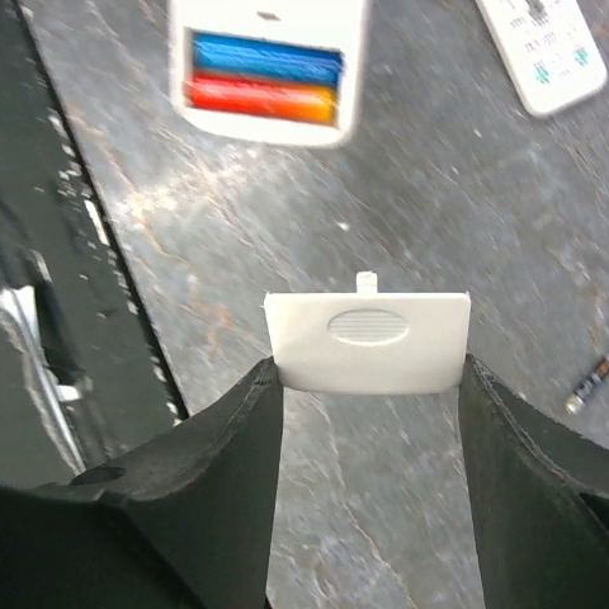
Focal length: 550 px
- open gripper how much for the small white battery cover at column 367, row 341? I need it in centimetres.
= 5
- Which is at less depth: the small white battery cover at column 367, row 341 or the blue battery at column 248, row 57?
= small white battery cover
